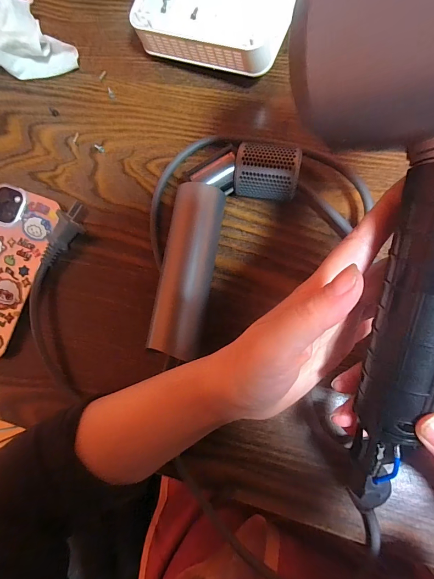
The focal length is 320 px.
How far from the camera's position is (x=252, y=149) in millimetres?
224

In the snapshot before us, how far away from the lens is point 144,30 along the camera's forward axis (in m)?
0.250

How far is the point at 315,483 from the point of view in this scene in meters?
0.232

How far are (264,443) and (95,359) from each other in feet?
0.496

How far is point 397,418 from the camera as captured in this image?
0.463ft

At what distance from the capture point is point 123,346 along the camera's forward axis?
0.870 ft

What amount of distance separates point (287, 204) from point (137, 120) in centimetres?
15.1

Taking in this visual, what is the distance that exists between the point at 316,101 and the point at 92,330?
0.234m

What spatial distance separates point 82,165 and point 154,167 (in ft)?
0.213

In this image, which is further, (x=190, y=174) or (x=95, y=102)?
(x=95, y=102)

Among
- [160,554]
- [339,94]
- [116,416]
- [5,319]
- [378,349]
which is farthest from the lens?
[160,554]

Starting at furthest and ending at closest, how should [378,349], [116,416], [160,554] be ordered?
[160,554]
[116,416]
[378,349]

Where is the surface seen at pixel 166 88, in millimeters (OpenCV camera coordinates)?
(-44, -176, 278)

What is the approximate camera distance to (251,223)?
25.7 centimetres

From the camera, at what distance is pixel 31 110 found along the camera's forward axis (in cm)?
29.0

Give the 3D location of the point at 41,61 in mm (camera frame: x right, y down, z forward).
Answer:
(-157, -204, 284)

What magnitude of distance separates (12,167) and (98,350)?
0.182 m

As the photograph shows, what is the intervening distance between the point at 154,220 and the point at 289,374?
0.567 ft

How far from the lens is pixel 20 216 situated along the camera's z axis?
269mm

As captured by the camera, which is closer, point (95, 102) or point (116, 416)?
point (116, 416)

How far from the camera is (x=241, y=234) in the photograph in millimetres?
257

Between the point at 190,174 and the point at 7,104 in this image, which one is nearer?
the point at 190,174

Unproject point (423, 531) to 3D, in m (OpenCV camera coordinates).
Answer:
(0.143, 0.167, 0.220)
